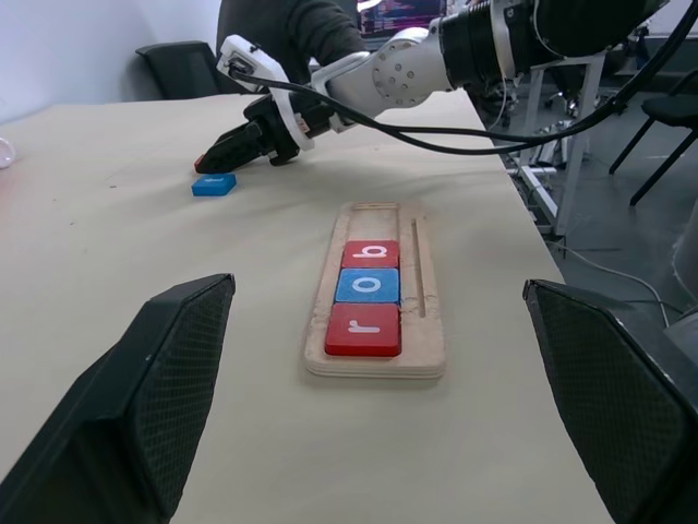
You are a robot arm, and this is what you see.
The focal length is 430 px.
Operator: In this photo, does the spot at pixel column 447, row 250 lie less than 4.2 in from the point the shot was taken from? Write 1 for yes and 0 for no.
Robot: 0
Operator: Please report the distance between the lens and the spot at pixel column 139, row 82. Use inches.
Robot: About 46.8 in
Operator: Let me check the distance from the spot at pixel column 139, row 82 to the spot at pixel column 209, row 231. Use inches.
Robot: About 44.2 in
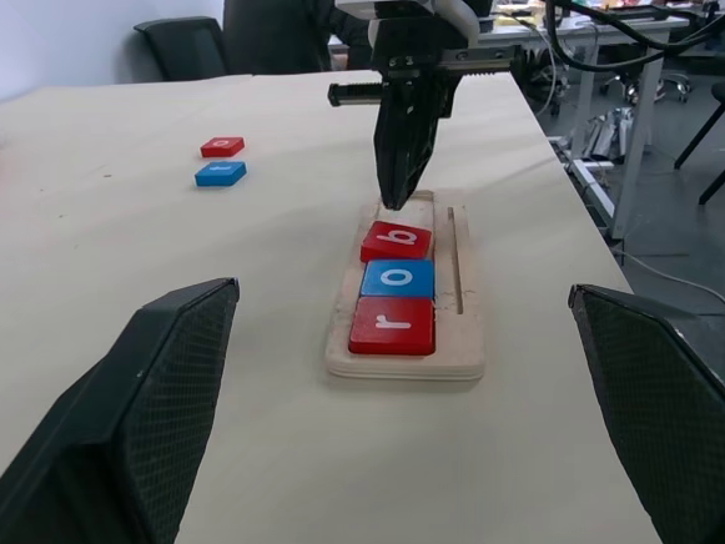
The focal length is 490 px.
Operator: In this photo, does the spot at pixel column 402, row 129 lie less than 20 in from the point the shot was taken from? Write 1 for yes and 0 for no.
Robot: 1
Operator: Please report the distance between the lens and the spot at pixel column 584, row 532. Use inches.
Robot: About 3.9 in
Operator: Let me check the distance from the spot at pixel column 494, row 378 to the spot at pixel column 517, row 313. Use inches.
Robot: About 1.6 in
